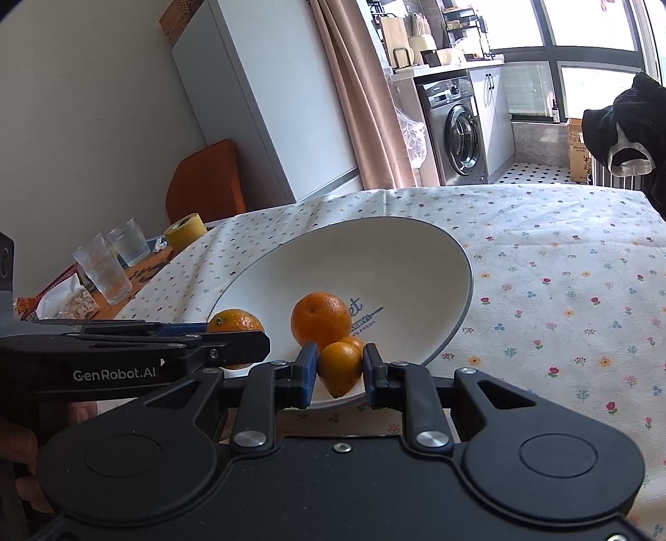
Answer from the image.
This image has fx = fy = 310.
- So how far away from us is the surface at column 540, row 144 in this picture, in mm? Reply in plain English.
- Relative to the camera, the surface at column 540, row 144 sits at a depth of 2028mm.
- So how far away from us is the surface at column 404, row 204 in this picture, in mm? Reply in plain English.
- Relative to the camera, the surface at column 404, row 204 sits at a depth of 393mm.
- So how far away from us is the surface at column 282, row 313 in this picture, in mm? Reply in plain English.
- Relative to the camera, the surface at column 282, row 313 sits at a depth of 269mm.
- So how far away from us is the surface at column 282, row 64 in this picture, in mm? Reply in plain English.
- Relative to the camera, the surface at column 282, row 64 sits at a depth of 861mm.
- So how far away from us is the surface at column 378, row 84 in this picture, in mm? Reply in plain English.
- Relative to the camera, the surface at column 378, row 84 sits at a depth of 1051mm.
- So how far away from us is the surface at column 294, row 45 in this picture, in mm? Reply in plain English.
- Relative to the camera, the surface at column 294, row 45 sits at a depth of 866mm.
